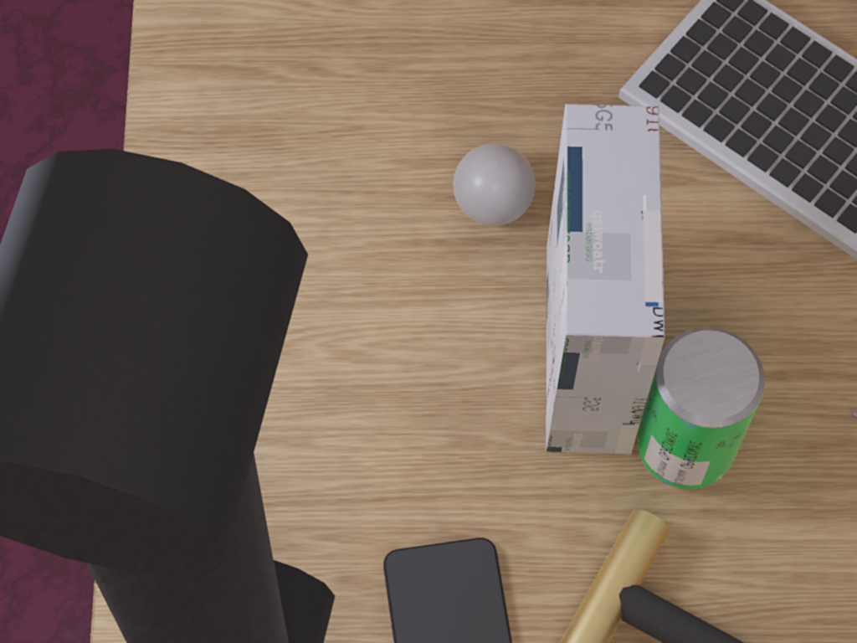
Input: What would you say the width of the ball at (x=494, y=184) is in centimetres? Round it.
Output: 6 centimeters
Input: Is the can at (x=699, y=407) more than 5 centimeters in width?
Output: Yep
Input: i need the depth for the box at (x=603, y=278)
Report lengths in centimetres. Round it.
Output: 107 centimeters
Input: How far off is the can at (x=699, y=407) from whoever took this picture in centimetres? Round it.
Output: 111 centimeters
